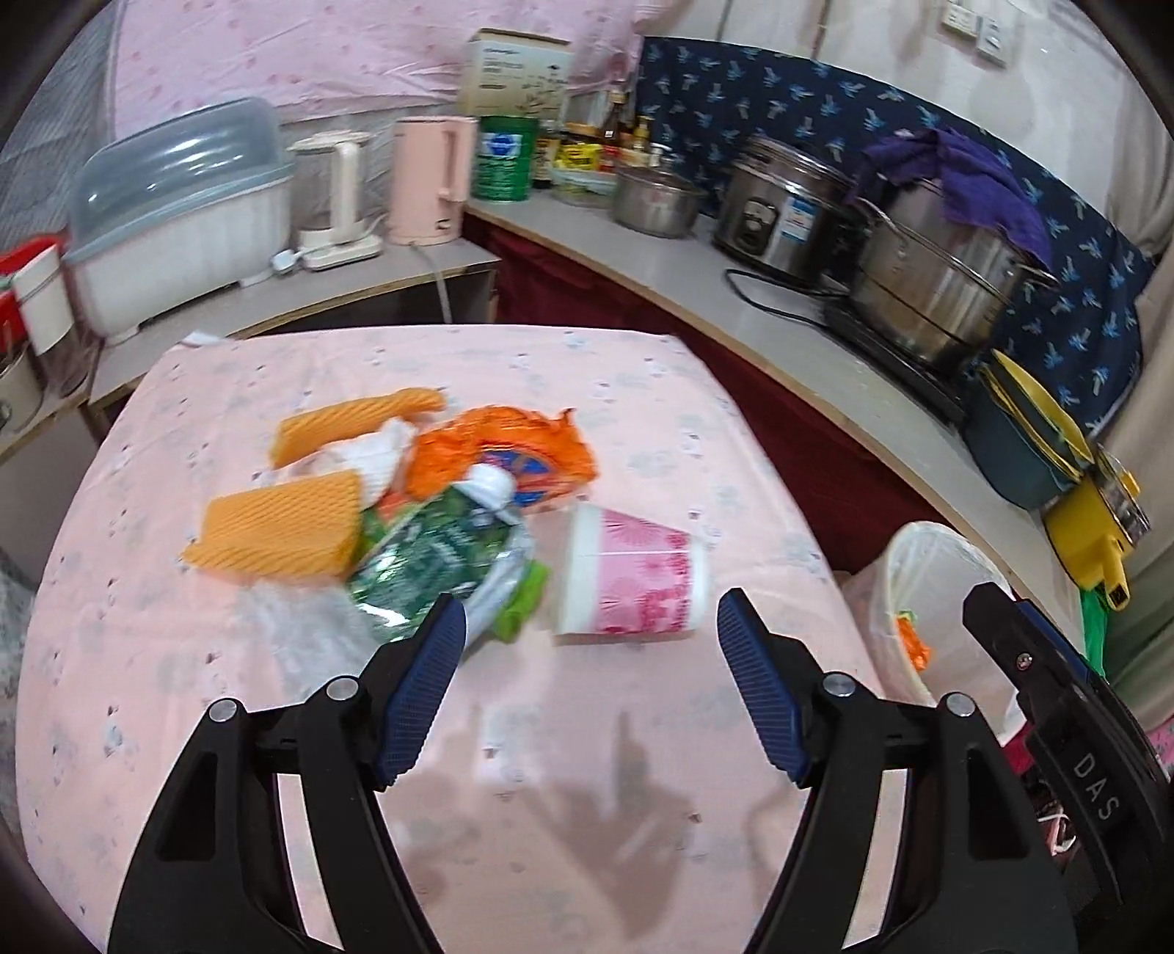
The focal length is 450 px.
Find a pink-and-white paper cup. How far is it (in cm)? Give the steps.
Pixel: (632, 577)
Opposite edges: (630, 634), (640, 518)
Apparent size = √((640 − 630)² + (634 − 518)²) = 116 px
True size ≈ 6.8 cm
Distance from the camera = focal length × true size ÷ apparent size = 450 × 6.8 ÷ 116 = 26.4 cm
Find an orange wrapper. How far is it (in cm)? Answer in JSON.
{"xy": [507, 447], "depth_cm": 33.0}
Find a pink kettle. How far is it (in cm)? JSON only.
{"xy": [430, 179], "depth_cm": 61.0}
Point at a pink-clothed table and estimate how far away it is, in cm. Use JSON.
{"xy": [514, 705], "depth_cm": 21.6}
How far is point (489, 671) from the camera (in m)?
0.226
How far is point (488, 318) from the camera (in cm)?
76.5
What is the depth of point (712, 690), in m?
0.239
